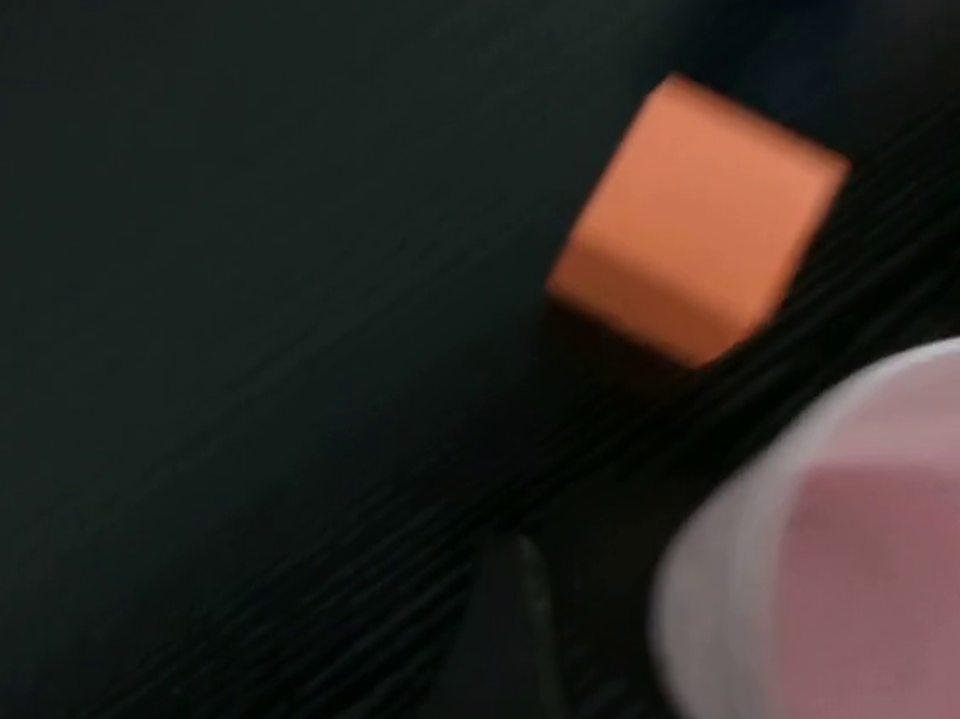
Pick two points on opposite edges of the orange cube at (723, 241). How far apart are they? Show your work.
True span: about 4.4 cm
Opposite edges: (603, 176), (790, 277)
Apparent span = sqrt((790 - 603)^2 + (277 - 176)^2) = 213 px
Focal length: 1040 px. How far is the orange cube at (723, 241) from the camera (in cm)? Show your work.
Distance from the camera = focal length * true span / apparent span = 1040 * 4.4 / 213 = 21.5 cm
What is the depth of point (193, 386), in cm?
24.3
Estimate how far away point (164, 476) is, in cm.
23.6
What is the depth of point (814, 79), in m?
0.273
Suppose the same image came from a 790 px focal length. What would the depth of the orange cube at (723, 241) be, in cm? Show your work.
Distance from the camera = focal length * true span / apparent span = 790 * 4.4 / 213 = 16.3 cm
